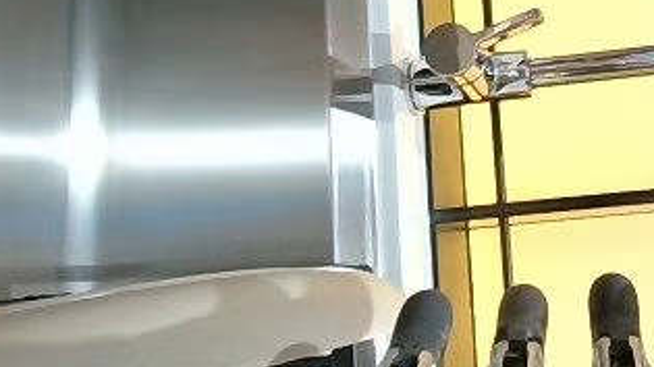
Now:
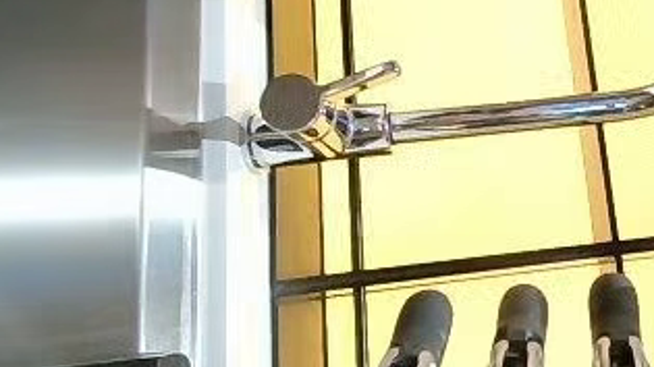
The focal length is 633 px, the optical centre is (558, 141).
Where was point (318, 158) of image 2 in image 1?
[465, 101]
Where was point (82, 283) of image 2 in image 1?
[286, 209]
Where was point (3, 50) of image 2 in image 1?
[210, 11]
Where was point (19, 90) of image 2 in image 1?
[226, 45]
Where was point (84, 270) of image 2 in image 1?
[287, 199]
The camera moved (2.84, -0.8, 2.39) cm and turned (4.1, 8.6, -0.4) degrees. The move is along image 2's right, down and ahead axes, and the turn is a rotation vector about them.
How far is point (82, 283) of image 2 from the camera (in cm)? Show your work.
In image 1: (286, 209)
Lens distortion: small
With the camera's turn undone = (286, 209) rotated by (-4.1, -8.6, 0.4) degrees = (160, 260)
Shift in x = 160 - 82 = 78 px
Pixels from centre = 160 - 558 = -398 px
Depth = (focal length × move right - pixels from centre × move ahead) / shift = (633 × 2.84 - (-398) × 2.39) / 78 = (1797.72 - (-951.22)) / 78 = 2748.94 / 78 = 35.2 cm
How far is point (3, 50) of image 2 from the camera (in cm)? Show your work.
In image 1: (210, 11)
Lens distortion: small
With the camera's turn undone = (210, 11) rotated by (-4.1, -8.6, 0.4) degrees = (81, 44)
Shift in x = 81 - 3 = 78 px
Pixels from centre = 81 - 558 = -477 px
Depth = (focal length × move right - pixels from centre × move ahead) / shift = (633 × 2.84 - (-477) × 2.39) / 78 = (1797.72 - (-1140.03)) / 78 = 2937.75 / 78 = 37.7 cm
